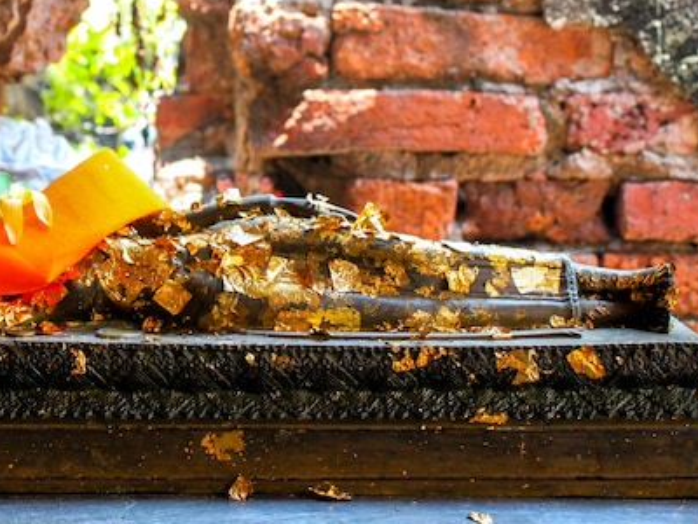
Query: which one is more distant the weathered brick located at (459, 44) or the reclining buddha statue located at (222, 262)
Reply in plain English.
Result: For the weathered brick located at (459, 44) versus the reclining buddha statue located at (222, 262), the deeper object is the weathered brick.
Query: Range to the dark carved pedestal located at (267, 414)? In cm, please. Roughly is fine. Reply in plain English.
Result: The camera is separated from the dark carved pedestal located at (267, 414) by 129 centimetres.
Query: What's the distance to the orange robe cloth located at (58, 241) from the camera position? In cm, please. Roughly is fine. Reply in plain English.
Result: In camera coordinates, the orange robe cloth located at (58, 241) has a depth of 137 centimetres.
